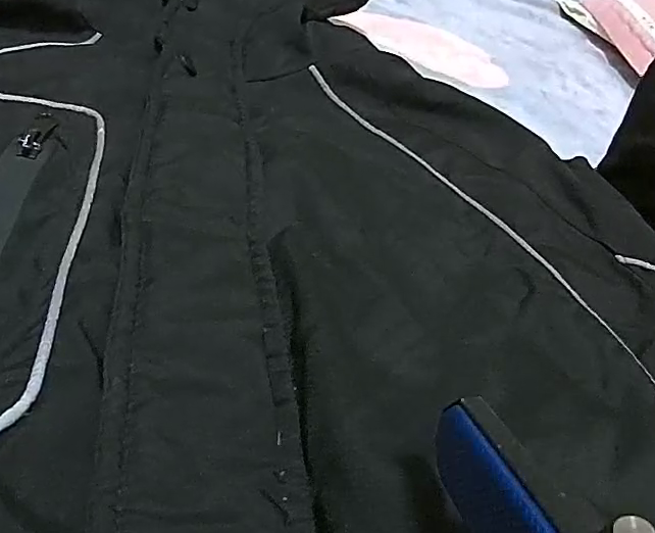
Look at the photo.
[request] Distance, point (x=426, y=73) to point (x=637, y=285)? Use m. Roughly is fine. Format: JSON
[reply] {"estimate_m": 0.24}
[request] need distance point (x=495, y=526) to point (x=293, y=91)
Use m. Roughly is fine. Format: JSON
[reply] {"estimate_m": 0.25}
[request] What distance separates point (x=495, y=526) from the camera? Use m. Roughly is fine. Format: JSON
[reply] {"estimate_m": 0.10}
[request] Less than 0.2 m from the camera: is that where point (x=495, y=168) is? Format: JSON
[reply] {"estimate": false}
